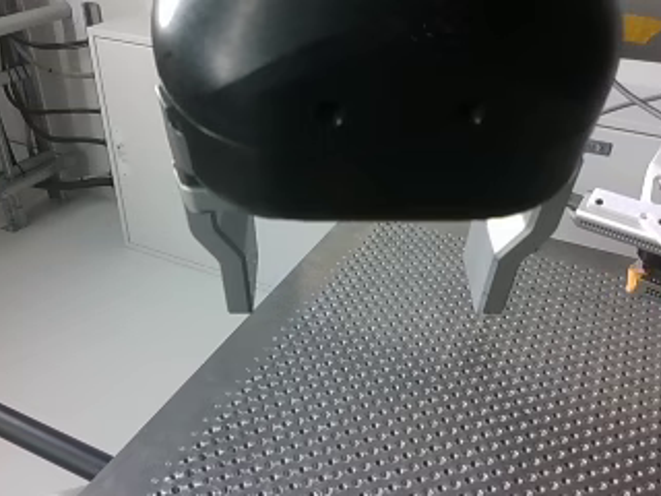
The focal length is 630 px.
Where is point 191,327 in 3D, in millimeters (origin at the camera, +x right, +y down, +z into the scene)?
(-403, 230, 1800)

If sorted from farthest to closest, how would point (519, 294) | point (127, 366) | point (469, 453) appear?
point (127, 366)
point (519, 294)
point (469, 453)

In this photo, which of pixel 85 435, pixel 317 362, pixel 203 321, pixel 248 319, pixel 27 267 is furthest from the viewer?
pixel 27 267

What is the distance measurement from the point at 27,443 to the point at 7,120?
193.6 centimetres

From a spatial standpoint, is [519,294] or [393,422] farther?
[519,294]

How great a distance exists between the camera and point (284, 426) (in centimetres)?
61.5

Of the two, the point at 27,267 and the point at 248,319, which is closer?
the point at 248,319

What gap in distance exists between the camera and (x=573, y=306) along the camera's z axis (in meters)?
0.808

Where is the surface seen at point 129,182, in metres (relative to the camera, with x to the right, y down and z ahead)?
(-0.621, -0.201, 1.935)

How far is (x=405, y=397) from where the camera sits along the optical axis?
0.656 meters

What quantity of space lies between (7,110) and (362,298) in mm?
1927

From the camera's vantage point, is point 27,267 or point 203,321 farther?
point 27,267

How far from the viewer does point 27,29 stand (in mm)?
2008

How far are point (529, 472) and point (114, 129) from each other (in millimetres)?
1602

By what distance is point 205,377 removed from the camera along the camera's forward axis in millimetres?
667

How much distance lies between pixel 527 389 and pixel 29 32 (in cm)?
197.2

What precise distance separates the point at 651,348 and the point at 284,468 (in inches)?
18.21

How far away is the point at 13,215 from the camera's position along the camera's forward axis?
7.180 ft

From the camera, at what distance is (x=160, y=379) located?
1.621 metres

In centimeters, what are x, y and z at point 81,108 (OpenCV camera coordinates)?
(-86.3, -48.3, 218.5)

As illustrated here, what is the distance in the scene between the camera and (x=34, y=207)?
234.6 cm

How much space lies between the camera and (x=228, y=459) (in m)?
0.577

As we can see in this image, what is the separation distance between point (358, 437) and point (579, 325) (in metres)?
0.336
